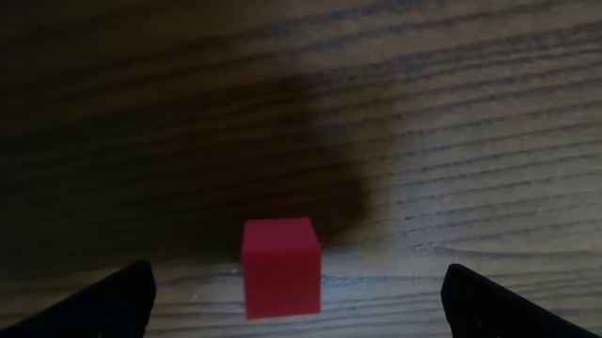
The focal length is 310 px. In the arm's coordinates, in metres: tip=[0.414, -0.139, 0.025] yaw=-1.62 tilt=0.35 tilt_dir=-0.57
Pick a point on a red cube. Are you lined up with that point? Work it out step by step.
Red cube: at (280, 268)
Going straight down, the gripper lands at: (293, 274)
Gap right in the picture ≈ -0.004 m
Gap up in the picture ≈ 0.003 m
Picture right, in the arm's axes = (cos(yaw), sin(yaw)) = (cos(-1.62), sin(-1.62)) = (-0.049, -0.999)
Picture up, in the arm's axes = (-sin(yaw), cos(yaw)) = (0.999, -0.049)
Move = gap right × picture right + gap up × picture up = -0.004 × (-0.049, -0.999) + 0.003 × (0.999, -0.049) = (0.003, 0.004) m
Goal = tip + move = (0.414, -0.139) + (0.003, 0.004) = (0.417, -0.135) m
Distance to move = √(0.003² + 0.004²) = 0.005 m
Lined up (within 0.02 m)? 0.005 < 0.02, so yes
